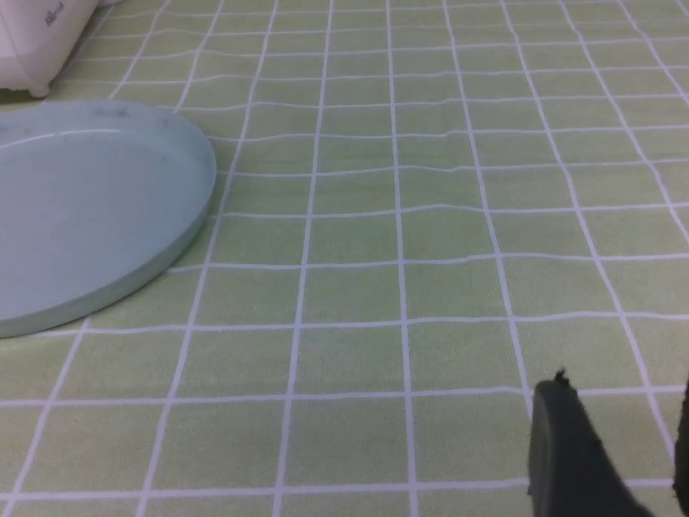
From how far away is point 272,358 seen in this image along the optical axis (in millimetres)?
280

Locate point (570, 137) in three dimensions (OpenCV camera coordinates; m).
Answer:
(0.135, -0.072, 0.385)

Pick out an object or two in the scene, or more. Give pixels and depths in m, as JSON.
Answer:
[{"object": "plate", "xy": [44, 215], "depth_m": 0.365}]

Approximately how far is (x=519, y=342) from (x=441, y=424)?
0.174ft

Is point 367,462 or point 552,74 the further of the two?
point 552,74

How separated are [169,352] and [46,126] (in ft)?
0.703

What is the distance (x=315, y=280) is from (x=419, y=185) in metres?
0.091

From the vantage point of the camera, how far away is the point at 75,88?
484 millimetres

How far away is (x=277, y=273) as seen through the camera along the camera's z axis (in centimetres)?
32.0

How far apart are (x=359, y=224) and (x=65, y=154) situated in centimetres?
19.4

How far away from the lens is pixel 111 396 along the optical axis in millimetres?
273

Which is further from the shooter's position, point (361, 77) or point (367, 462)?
point (361, 77)

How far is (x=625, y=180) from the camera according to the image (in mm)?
350

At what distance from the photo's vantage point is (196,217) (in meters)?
0.334

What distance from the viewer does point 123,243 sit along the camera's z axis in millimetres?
343

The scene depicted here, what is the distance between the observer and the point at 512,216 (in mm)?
336

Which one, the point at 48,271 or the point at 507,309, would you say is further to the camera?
the point at 48,271

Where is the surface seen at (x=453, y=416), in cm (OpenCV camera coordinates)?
(4.2, 6.1, 25.1)
